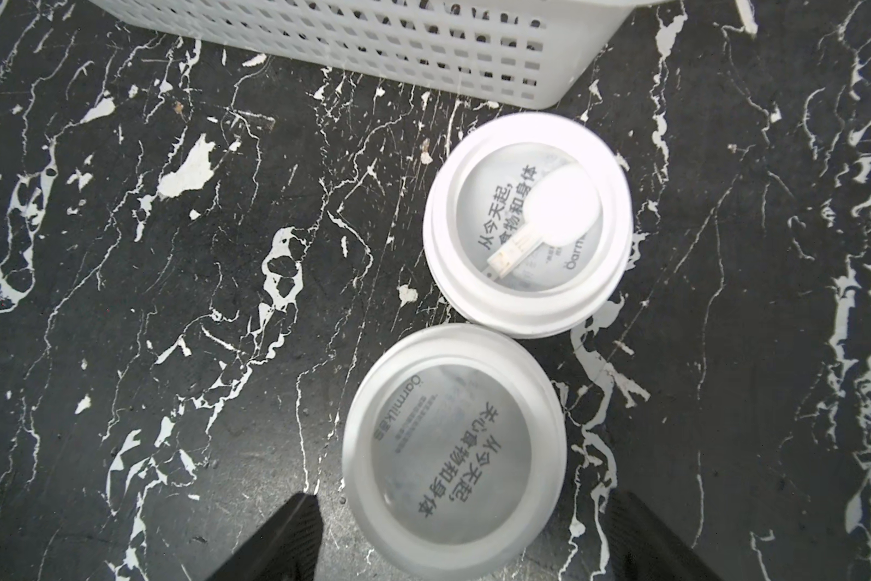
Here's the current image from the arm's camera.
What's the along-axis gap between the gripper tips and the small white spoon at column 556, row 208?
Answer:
6.4 centimetres
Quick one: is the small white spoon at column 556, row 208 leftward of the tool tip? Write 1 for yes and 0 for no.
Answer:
0
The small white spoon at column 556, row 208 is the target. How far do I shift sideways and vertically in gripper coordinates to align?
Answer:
3.1 centimetres right / 5.8 centimetres up
